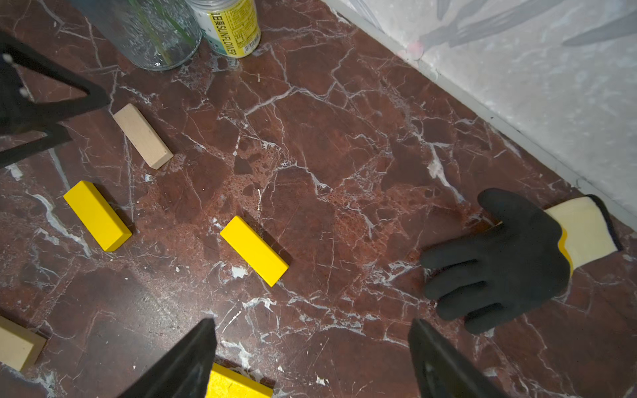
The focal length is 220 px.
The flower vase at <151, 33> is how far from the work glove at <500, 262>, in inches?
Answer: About 19.6 in, straight-line.
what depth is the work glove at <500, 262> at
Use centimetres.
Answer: 26.5 cm from the camera.
